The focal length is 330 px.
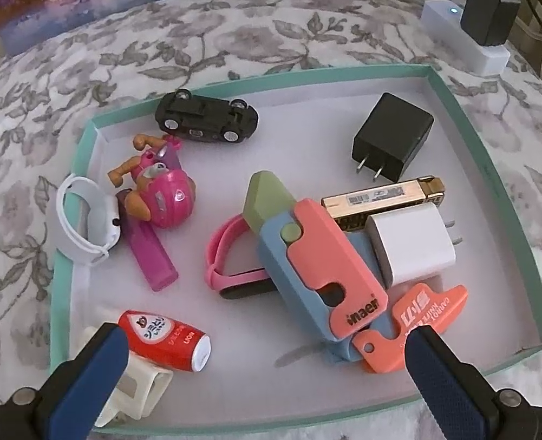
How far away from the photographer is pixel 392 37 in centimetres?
30.3

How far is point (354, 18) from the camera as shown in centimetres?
32.3

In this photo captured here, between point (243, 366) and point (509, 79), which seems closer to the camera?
point (243, 366)

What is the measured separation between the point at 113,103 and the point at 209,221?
0.180 m

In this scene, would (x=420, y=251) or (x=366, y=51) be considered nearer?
(x=420, y=251)

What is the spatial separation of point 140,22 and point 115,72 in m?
0.116

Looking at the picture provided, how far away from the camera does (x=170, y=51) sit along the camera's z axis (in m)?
0.320

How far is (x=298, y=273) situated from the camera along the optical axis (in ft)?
0.508

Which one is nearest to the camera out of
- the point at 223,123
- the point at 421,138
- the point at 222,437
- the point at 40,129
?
the point at 222,437

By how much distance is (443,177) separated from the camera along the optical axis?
21.7cm

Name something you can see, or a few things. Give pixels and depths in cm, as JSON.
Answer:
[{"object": "tray", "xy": [495, 194], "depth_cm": 18.8}]

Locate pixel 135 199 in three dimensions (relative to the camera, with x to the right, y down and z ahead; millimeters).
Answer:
(-82, -12, 191)

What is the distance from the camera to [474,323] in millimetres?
169

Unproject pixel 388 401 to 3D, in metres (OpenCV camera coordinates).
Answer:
(0.064, 0.097, 0.152)

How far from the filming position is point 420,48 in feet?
0.965

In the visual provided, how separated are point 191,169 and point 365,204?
0.125m

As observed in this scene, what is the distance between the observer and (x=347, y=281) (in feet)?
0.489

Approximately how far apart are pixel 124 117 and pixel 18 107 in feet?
0.741
